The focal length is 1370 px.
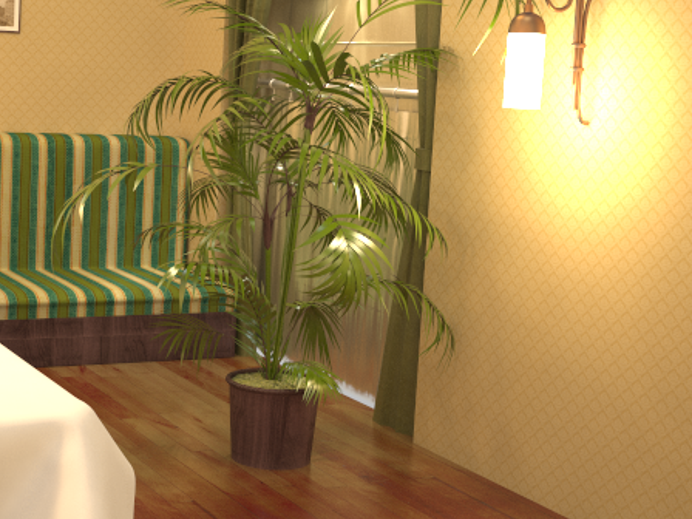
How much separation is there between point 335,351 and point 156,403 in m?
0.94

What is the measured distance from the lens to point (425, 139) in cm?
528

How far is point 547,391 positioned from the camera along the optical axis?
4.68 meters

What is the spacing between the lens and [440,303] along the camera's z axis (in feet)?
17.0

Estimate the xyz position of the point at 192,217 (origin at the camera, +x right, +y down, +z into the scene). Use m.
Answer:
(-0.80, -0.22, 7.12)

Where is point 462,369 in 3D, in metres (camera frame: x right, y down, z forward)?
(0.42, 0.40, 5.09)

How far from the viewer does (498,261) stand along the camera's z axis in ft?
16.0

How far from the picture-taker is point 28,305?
239 inches

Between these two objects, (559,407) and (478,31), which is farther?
(478,31)

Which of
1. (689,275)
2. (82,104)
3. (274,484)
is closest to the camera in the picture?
(689,275)

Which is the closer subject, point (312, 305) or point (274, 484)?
point (274, 484)

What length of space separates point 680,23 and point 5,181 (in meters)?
3.62

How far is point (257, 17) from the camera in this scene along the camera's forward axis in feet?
21.4

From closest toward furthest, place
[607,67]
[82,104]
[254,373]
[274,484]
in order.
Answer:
1. [607,67]
2. [274,484]
3. [254,373]
4. [82,104]

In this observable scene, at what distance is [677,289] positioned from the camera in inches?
164

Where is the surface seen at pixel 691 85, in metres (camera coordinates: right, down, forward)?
(0.99, -0.50, 4.09)

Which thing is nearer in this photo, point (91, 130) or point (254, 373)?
point (254, 373)

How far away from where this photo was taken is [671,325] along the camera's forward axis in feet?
13.7

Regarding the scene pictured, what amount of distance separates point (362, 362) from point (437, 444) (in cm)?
87

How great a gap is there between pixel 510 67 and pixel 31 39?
3.25 m

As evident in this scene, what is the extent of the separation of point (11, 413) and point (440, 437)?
2895 mm

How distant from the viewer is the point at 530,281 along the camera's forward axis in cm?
474

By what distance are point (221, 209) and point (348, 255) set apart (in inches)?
92.2
